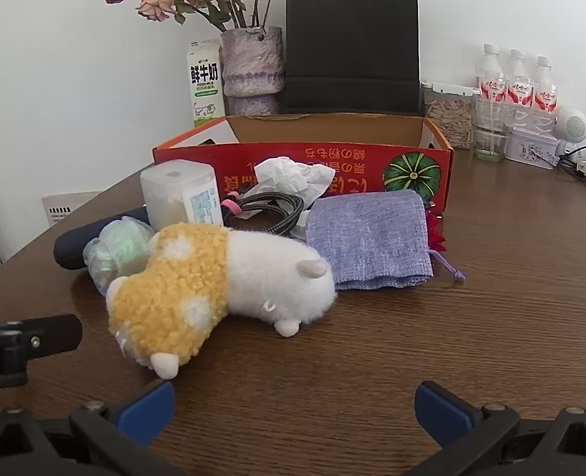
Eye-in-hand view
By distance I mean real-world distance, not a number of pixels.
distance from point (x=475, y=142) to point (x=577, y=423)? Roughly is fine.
Approximately 25 inches
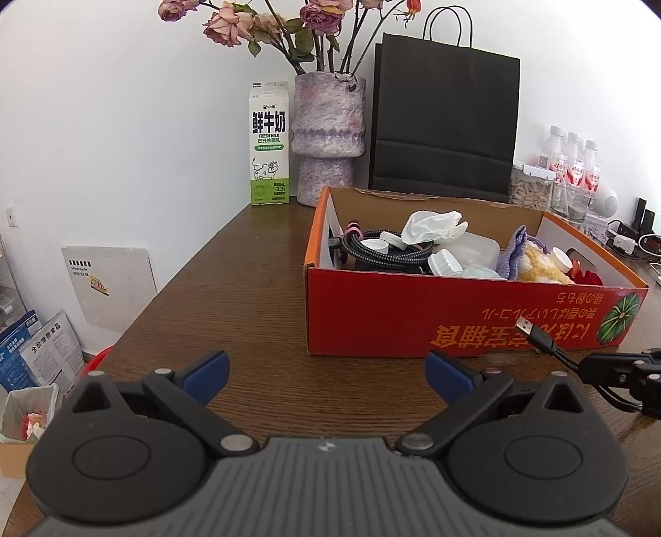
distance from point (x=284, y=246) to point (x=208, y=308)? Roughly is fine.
Approximately 6 inches
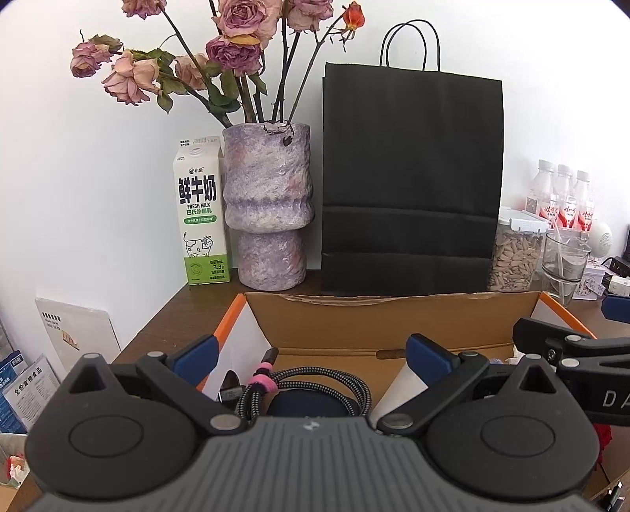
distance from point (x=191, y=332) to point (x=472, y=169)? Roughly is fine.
Approximately 17 inches
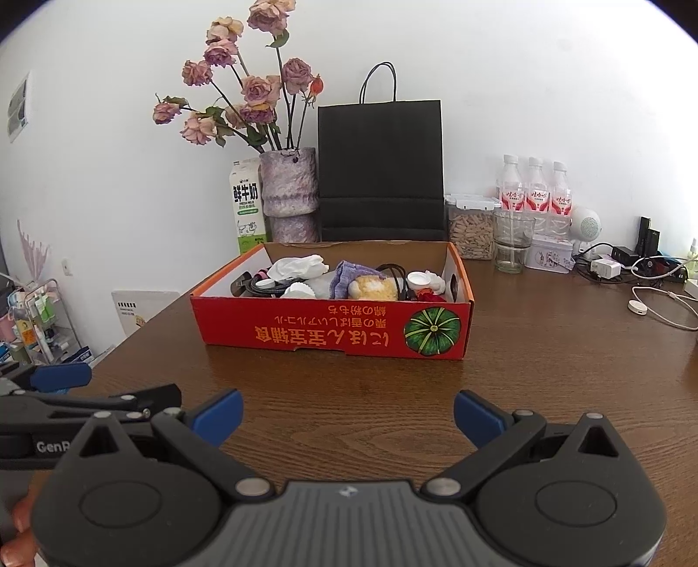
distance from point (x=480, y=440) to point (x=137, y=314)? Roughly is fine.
Approximately 53 inches
